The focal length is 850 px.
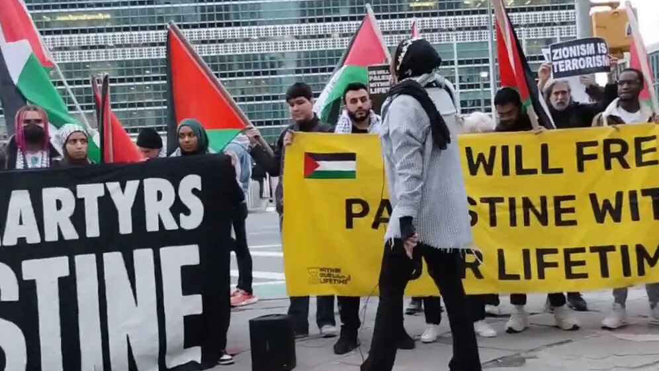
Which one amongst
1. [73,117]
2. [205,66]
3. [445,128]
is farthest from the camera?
[73,117]

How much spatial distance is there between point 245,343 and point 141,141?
237cm

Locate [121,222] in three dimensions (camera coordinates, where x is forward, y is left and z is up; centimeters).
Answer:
(565, 137, -24)

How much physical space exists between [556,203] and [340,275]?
171 cm

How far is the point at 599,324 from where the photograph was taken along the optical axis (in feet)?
21.5

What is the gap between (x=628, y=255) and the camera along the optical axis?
6215 millimetres

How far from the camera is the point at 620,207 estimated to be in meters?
6.28

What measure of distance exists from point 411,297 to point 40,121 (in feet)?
10.7

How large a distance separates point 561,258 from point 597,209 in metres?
0.46

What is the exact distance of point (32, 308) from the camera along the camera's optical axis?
5435 mm

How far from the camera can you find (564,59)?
9.32m

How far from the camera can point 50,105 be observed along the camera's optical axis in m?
7.41

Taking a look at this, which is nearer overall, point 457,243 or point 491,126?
point 457,243

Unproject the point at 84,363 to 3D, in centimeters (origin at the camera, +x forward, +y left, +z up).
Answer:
(549, 156, -113)

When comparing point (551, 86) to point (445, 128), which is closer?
point (445, 128)

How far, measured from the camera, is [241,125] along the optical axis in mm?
6222

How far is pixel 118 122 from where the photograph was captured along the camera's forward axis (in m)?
6.68

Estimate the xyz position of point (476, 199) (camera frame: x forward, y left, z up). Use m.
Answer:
(6.38, -1.11, -0.11)

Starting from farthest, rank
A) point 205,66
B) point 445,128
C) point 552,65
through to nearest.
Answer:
point 552,65 → point 205,66 → point 445,128

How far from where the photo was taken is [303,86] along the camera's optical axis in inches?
259

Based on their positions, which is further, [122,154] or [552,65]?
[552,65]

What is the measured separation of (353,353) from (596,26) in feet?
25.0

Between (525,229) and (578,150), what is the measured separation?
714 millimetres
